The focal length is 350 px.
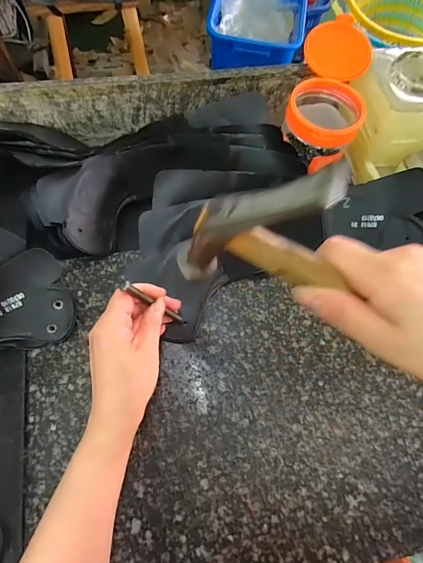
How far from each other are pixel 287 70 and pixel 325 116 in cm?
7.9

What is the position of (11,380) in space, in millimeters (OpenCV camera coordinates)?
(-202, 101, 355)

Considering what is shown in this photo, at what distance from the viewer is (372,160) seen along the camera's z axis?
0.44 m

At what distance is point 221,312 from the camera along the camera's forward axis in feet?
1.28

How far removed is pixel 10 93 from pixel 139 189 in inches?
7.03

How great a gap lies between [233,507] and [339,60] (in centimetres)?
49.0

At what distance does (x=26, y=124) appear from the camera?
442 millimetres

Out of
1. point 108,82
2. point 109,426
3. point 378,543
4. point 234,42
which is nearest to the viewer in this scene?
point 109,426

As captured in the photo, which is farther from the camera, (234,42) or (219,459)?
(234,42)

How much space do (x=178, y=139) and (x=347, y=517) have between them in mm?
436

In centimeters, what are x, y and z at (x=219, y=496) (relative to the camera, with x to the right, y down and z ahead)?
(0.7, 19.8, 32.3)

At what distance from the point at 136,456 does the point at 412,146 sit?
0.45 metres

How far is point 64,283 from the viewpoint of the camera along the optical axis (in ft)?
1.29

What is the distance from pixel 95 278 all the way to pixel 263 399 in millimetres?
227

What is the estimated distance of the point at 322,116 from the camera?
44.1 centimetres

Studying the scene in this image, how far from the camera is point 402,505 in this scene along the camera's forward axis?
1.077ft

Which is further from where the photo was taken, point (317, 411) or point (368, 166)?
point (368, 166)

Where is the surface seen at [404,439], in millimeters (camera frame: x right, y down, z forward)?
(194, 158, 351)

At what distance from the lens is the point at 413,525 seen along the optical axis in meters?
0.32

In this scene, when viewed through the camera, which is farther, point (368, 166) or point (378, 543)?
point (368, 166)

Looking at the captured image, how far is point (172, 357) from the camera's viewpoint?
0.37 m

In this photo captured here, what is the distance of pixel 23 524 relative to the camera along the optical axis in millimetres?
307

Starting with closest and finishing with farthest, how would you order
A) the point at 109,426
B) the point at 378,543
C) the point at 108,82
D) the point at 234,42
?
the point at 109,426 < the point at 378,543 < the point at 108,82 < the point at 234,42
